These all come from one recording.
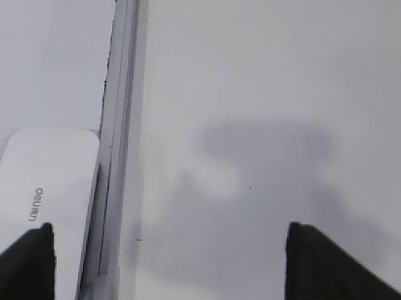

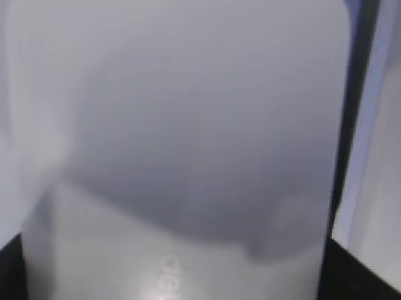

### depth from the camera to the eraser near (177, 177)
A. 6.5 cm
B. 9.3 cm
B

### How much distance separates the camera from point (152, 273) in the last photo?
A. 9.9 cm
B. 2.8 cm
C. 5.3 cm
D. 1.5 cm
A

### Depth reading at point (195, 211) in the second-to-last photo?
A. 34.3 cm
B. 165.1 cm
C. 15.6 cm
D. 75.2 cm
A

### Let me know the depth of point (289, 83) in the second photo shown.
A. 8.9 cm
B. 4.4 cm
A

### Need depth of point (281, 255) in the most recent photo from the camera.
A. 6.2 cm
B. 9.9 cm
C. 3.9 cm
B

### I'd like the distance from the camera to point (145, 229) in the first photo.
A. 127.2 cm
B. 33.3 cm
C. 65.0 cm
B

